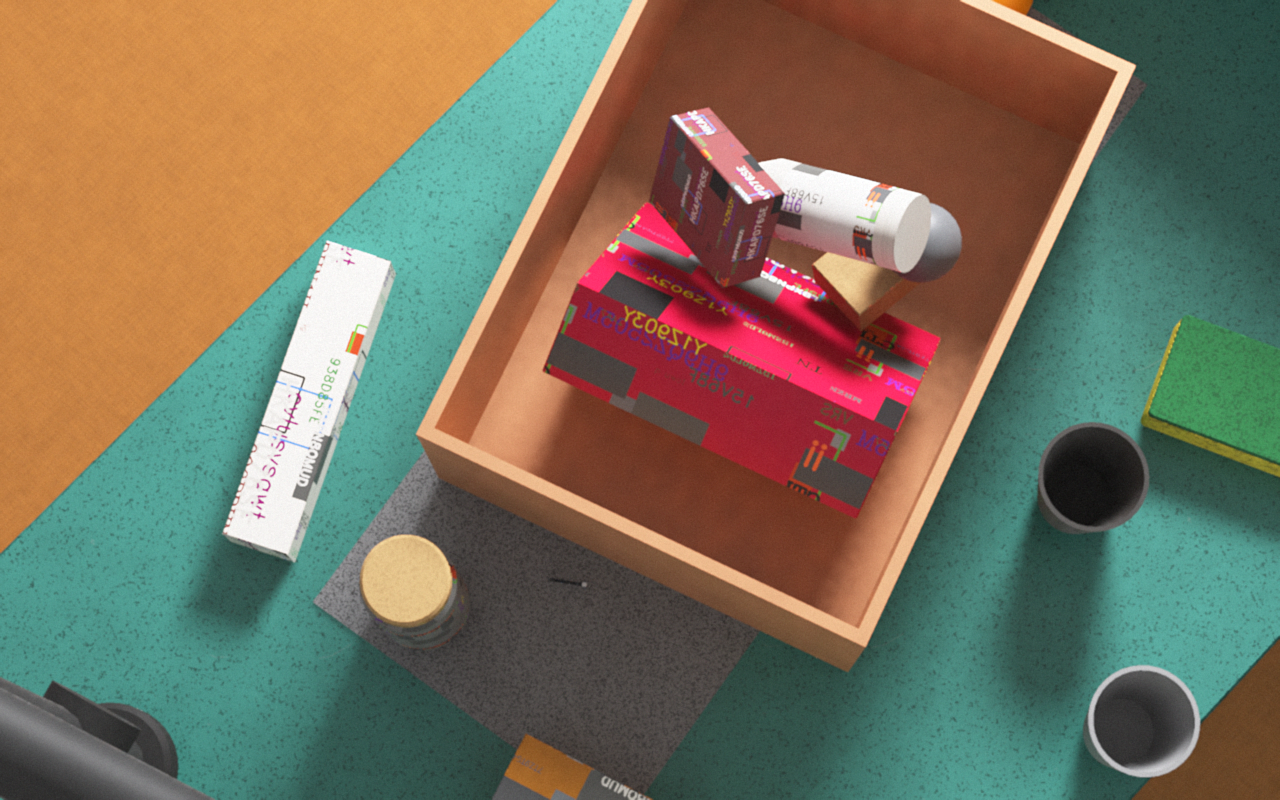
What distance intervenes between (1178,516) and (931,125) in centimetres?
31.1

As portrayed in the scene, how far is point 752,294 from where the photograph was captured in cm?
182.2

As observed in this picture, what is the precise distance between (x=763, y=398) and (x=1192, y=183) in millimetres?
384

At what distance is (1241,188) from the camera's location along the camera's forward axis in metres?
1.931

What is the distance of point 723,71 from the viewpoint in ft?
6.381

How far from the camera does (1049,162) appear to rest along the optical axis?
6.335 feet

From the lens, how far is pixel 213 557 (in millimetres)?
1892

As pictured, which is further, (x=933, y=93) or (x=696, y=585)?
(x=933, y=93)

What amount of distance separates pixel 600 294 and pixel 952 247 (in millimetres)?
223

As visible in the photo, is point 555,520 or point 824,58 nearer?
point 555,520

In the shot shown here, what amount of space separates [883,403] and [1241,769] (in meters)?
1.029

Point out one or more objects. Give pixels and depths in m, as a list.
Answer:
- cup (1142,722): 1.862 m
- box (741,363): 1.734 m

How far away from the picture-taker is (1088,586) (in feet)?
6.177

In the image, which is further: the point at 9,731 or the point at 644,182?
the point at 644,182

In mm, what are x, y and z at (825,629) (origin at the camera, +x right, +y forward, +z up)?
(111, 1714, -138)

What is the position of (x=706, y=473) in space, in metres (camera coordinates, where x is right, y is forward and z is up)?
(0.044, 1.894, -0.049)

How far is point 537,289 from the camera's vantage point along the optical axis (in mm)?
1886

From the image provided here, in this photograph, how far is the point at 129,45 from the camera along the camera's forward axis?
2772 mm
